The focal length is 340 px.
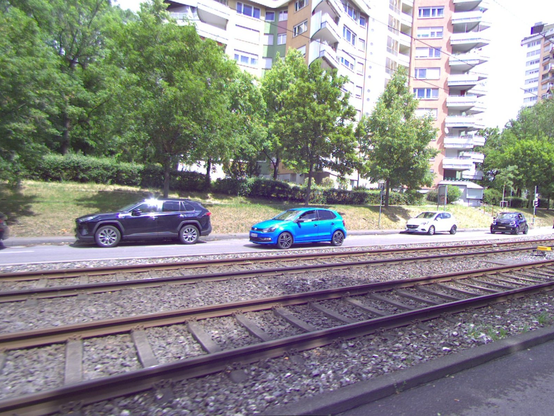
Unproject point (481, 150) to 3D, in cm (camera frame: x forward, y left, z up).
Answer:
(5856, -3648, 974)

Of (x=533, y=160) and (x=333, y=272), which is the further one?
(x=533, y=160)

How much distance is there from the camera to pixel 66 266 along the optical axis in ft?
23.3

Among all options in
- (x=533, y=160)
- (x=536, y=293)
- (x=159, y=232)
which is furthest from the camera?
(x=533, y=160)

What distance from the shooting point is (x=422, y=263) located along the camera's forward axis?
9211 millimetres

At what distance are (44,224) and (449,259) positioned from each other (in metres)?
15.2

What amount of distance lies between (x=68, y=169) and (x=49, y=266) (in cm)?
1704

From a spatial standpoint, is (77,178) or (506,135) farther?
(506,135)

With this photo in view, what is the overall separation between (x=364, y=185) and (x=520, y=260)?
96.5 feet

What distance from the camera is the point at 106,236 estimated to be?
38.2 feet

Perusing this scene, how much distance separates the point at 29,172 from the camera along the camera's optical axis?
20952 millimetres

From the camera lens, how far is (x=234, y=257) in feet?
29.2

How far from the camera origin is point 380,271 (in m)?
7.95

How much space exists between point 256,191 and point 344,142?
30.7ft

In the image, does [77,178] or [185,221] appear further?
[77,178]

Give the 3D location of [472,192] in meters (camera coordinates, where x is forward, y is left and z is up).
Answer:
(44.28, -26.23, 2.04)

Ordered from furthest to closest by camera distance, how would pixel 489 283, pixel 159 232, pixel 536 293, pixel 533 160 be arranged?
1. pixel 533 160
2. pixel 159 232
3. pixel 489 283
4. pixel 536 293

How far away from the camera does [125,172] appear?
75.9 feet

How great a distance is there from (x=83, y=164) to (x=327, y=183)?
58.7 feet

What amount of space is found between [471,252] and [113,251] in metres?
11.6

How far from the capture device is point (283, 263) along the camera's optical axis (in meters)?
8.94

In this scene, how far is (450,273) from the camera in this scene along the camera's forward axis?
25.0 ft

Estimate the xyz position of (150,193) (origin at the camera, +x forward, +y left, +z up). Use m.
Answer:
(22.71, 8.15, 0.91)
